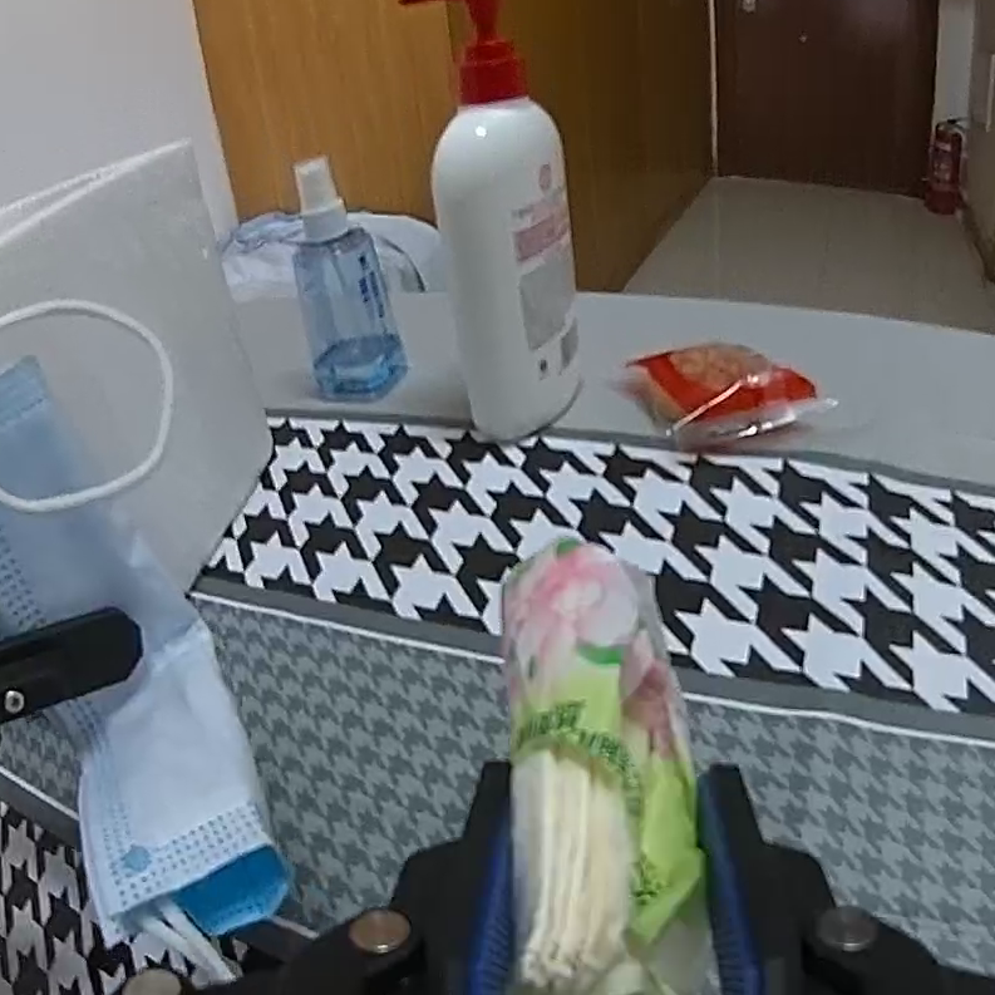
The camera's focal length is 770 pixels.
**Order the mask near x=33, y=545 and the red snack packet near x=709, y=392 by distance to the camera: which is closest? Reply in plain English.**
Comparing the mask near x=33, y=545 with the red snack packet near x=709, y=392, the nearer to the camera is the mask.

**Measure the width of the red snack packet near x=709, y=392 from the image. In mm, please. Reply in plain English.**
The red snack packet near x=709, y=392 is approximately 70 mm in width.

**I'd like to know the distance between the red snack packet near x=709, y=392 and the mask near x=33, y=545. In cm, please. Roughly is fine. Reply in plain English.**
Taking depth into account, the red snack packet near x=709, y=392 and the mask near x=33, y=545 are 26 cm apart.

